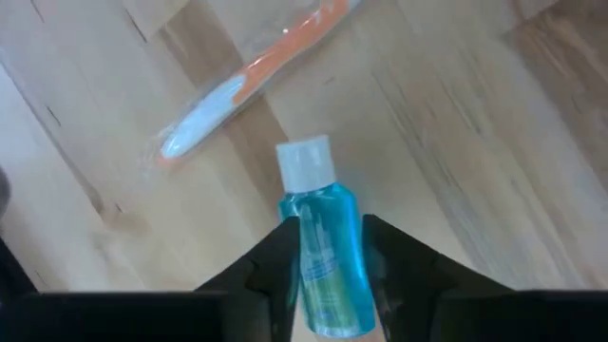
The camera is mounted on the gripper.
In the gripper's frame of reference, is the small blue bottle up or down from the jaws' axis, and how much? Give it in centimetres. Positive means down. +1.4
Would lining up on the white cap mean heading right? No
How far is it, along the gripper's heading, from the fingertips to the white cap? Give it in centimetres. 2.0
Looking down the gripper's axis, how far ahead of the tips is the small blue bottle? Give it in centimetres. 0.6
